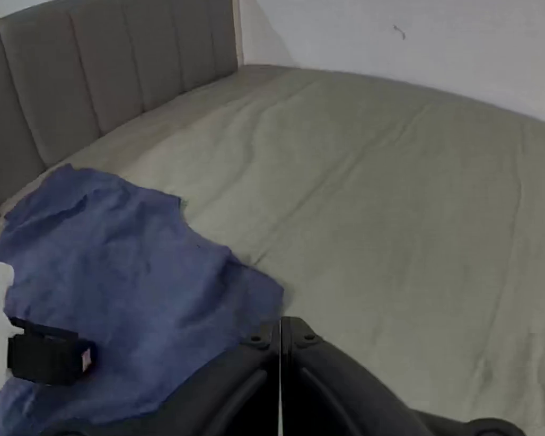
Work out how far pixel (78, 219) is from the camera's viewpoint. A rough figure will do. Tell me briefly.
0.40 meters.

In the actual world, pixel (348, 114) is how far from pixel (267, 4)? A rough figure will do. Tell me briefly.
Looks like 0.61 meters.

Distance between pixel (78, 219) and pixel (122, 89) please
A rough figure will do. Tell me briefly.
Somewhere around 0.42 meters.

What's the z-distance of pixel (348, 114) from the camera? A rough figure will do. Answer in a sentence.
The camera is 0.64 meters from pixel (348, 114).

